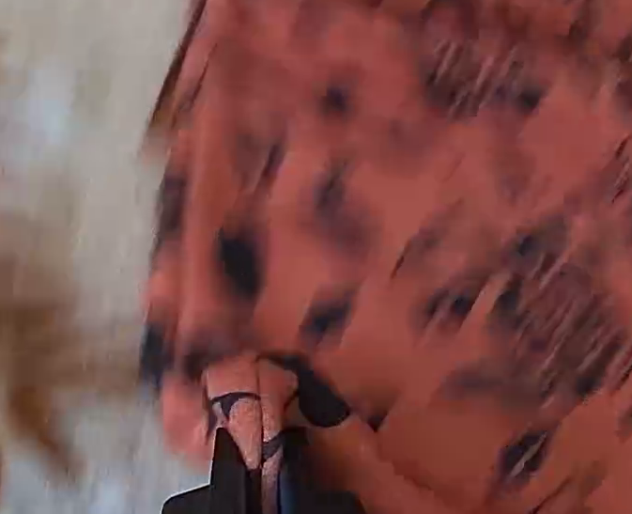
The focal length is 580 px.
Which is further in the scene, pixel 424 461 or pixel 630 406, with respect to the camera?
pixel 630 406

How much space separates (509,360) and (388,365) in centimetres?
5.8

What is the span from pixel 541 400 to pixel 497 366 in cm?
2.9

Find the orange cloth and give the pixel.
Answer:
(489,176)

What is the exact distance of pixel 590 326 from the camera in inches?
9.81

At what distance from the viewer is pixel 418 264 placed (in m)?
0.219

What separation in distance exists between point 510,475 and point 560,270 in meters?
0.095

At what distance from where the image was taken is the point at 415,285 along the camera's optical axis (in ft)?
0.711

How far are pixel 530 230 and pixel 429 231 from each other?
0.058m

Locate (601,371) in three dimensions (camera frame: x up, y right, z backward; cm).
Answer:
(-5.1, 13.6, -24.6)

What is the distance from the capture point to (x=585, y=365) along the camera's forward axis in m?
0.242

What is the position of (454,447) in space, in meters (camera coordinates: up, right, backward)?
(-0.072, 0.055, -0.211)

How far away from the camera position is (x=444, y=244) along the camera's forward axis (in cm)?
22.7

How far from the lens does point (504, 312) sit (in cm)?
23.2

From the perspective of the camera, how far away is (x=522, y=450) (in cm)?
22.1

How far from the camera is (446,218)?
23.0 cm
